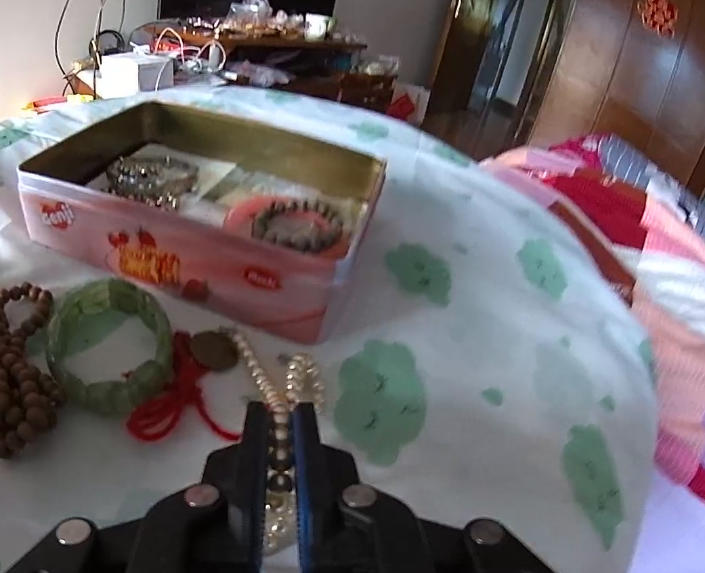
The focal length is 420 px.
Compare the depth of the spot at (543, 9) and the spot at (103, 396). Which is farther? It's the spot at (543, 9).
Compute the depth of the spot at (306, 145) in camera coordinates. 29.5 cm from the camera.
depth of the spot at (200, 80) 112.8 cm, roughly.
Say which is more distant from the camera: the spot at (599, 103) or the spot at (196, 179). The spot at (599, 103) is further away.
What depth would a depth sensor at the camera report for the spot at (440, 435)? 17.5 cm from the camera.
